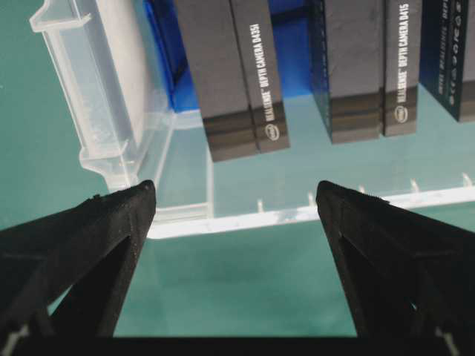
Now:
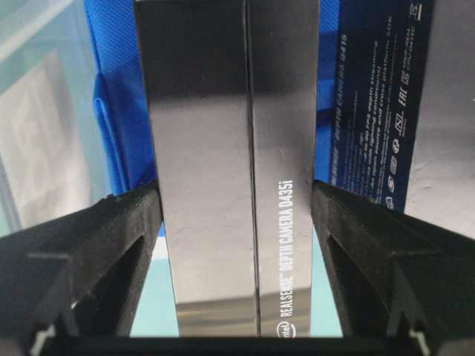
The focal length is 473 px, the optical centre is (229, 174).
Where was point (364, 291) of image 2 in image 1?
on the gripper
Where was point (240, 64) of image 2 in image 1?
out of view
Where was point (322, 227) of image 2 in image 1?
on the gripper
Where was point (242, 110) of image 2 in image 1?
out of view
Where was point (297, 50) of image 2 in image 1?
out of view
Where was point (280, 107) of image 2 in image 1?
out of view
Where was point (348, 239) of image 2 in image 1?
on the gripper
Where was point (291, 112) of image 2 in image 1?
out of view
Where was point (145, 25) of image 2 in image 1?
out of view
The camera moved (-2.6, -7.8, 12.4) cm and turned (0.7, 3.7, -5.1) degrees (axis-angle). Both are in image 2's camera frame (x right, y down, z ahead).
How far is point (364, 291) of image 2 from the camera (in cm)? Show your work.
Match in image 1: it moves with the camera, so can't triangulate
Depth by eye ≈ 12.8 cm
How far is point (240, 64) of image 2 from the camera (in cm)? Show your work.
Match in image 1: out of view, so can't triangulate
Depth by eye ≈ 13.4 cm
